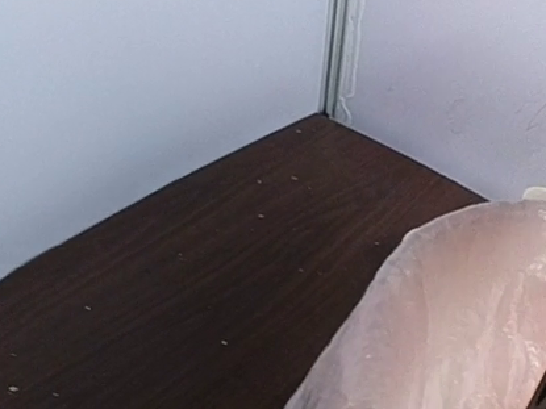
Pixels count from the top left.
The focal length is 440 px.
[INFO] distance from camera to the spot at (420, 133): 0.849m
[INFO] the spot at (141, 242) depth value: 0.597m
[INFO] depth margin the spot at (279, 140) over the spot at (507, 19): 0.209m
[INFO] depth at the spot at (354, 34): 0.847m
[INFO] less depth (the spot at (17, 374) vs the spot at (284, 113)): the spot at (17, 374)
